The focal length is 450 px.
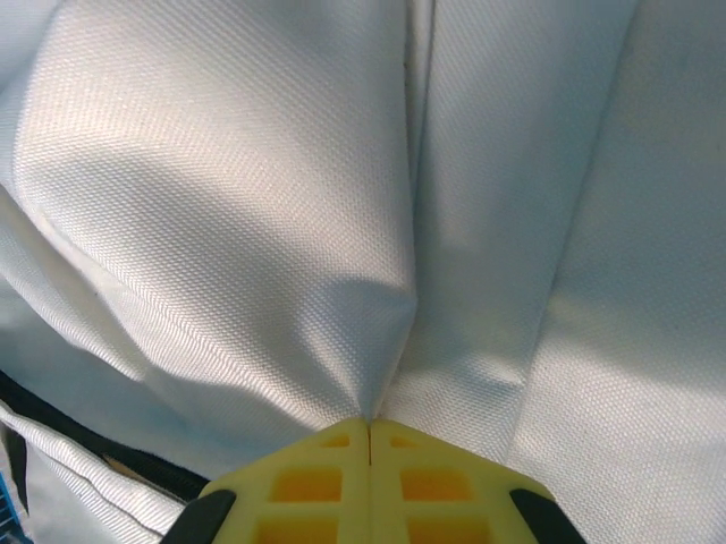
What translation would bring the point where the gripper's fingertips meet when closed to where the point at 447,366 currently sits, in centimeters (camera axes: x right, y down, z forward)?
(2.0, -1.2, 1.9)

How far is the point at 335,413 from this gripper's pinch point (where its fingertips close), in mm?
13

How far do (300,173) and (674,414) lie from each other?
97mm

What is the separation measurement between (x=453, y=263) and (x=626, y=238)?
40mm

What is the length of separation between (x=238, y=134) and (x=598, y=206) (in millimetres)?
83

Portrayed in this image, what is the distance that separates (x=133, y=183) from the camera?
0.326ft

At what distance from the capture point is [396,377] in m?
0.116

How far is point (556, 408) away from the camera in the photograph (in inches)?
4.27

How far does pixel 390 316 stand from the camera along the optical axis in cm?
10.3

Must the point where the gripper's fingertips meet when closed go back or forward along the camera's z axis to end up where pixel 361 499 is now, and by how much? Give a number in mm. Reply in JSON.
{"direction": "back", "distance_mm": 32}

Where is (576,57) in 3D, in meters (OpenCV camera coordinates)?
(0.048, -0.049, 0.099)

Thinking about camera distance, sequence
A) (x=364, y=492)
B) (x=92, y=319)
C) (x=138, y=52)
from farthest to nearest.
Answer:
(x=92, y=319), (x=138, y=52), (x=364, y=492)

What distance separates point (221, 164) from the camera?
95 mm

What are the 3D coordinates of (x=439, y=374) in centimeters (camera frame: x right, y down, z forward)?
(1.9, 2.5, 11.3)

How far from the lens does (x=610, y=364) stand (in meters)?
0.101

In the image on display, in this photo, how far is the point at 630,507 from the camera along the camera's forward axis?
0.106m

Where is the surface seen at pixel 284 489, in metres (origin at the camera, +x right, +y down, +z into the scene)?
(-0.013, 0.034, 0.070)

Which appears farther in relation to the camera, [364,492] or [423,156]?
[423,156]

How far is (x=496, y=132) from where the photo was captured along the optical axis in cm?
10.3

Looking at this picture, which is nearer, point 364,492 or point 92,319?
point 364,492

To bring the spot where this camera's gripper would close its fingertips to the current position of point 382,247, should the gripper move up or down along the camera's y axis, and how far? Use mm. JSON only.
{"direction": "up", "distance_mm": 41}

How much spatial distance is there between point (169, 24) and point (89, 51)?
21mm

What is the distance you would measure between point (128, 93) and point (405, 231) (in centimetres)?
6.7

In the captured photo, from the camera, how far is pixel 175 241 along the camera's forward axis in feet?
0.321

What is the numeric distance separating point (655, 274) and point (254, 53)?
9.9cm

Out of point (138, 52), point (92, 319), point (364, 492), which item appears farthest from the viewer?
point (92, 319)
